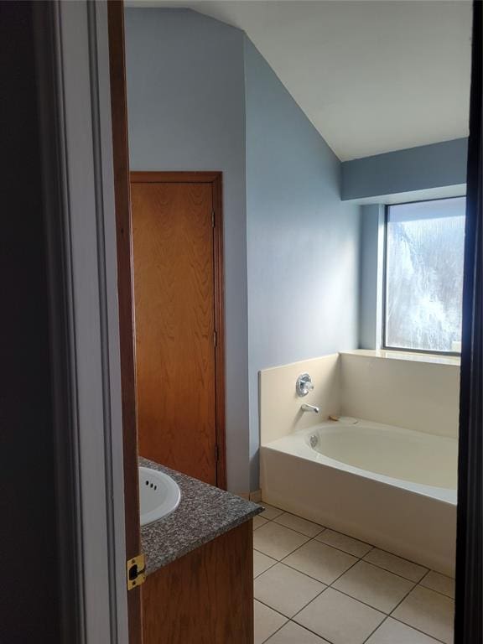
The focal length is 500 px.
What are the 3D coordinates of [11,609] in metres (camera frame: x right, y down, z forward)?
(-0.44, 0.55, 0.94)

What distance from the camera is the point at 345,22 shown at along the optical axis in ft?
8.71

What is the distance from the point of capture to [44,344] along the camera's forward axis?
81 centimetres

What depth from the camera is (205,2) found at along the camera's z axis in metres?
2.66

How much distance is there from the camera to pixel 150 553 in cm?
121

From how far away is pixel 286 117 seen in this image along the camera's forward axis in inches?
128

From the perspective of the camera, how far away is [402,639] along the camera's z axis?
203 cm

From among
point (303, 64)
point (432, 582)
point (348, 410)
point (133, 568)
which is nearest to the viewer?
point (133, 568)

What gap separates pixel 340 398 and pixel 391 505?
4.47ft

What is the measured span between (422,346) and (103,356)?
3550 millimetres

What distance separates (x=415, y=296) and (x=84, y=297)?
3.58 metres

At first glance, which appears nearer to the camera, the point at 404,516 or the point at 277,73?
the point at 404,516

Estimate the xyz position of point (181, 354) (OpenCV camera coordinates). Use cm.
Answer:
(-37, 20, 305)

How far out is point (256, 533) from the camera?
289cm

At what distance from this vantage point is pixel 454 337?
3.74 metres

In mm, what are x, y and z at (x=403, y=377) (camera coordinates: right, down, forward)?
(1178, 405, 3607)

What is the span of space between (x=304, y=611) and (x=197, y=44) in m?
2.99

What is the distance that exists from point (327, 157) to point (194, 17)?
1.34 m

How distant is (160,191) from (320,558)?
2232mm

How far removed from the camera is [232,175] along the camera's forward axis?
9.68ft

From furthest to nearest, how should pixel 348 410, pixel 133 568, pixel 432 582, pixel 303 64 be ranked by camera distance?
pixel 348 410, pixel 303 64, pixel 432 582, pixel 133 568

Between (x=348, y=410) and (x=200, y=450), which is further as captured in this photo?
(x=348, y=410)

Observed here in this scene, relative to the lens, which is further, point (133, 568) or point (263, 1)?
point (263, 1)
